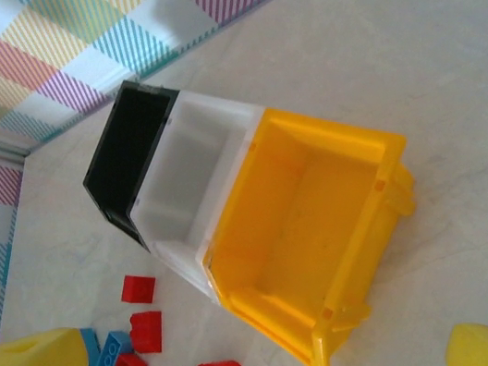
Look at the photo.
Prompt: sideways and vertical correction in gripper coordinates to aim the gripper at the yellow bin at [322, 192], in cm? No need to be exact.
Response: right: 6, down: 6

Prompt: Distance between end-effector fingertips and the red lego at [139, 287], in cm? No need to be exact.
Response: 38

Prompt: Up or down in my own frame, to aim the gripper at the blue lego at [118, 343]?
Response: down

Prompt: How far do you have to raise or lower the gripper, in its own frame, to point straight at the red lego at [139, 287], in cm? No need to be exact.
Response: down: 20

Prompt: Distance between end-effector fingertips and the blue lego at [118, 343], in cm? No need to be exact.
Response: 41

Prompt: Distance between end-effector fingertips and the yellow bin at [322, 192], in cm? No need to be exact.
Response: 26

